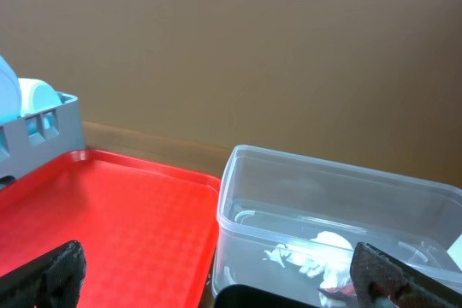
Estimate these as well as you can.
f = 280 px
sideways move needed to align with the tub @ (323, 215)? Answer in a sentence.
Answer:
To be in line with the tub @ (323, 215), the fingertips should slide 157 millimeters right.
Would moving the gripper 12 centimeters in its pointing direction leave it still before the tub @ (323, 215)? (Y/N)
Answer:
Y
